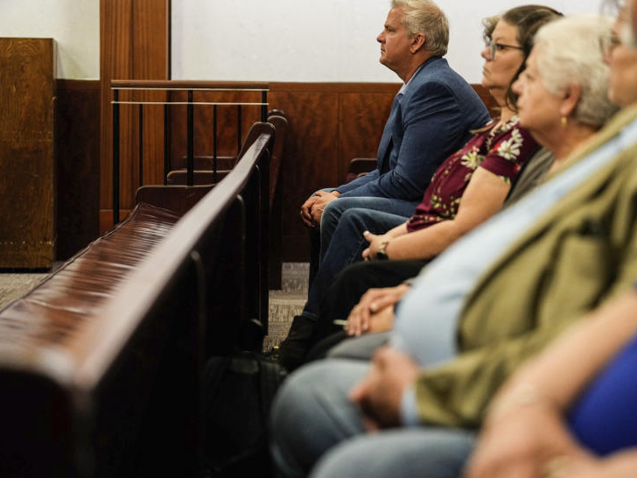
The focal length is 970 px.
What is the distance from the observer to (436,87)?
3.46m

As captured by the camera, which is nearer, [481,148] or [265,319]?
[481,148]

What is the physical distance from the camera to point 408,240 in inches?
103

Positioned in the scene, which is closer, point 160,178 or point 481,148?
point 481,148

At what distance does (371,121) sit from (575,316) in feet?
16.2

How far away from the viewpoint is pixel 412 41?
3789mm

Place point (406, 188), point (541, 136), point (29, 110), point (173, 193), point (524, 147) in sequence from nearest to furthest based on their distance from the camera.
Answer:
1. point (541, 136)
2. point (524, 147)
3. point (406, 188)
4. point (173, 193)
5. point (29, 110)

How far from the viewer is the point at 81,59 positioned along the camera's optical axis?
606 centimetres

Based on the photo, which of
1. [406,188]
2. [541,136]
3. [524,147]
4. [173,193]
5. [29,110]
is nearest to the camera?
[541,136]

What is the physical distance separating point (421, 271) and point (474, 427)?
1332mm

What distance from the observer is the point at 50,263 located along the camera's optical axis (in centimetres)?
582

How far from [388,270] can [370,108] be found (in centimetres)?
364

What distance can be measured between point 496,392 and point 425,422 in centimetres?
9

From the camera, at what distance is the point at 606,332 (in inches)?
38.0

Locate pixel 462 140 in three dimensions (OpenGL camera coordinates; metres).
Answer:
(0.51, 0.35, -3.43)

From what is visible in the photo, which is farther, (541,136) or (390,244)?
(390,244)

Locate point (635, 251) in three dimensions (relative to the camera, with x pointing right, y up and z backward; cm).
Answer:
(33, -1, -101)

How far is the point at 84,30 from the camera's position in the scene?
6.07 meters

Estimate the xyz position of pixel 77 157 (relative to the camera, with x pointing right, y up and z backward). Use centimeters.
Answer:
(-148, 50, -606)

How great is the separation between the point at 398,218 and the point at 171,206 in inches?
49.0

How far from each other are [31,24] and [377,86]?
218 cm

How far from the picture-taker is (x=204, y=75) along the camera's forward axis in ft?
19.6

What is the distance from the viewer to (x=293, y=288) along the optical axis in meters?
5.27
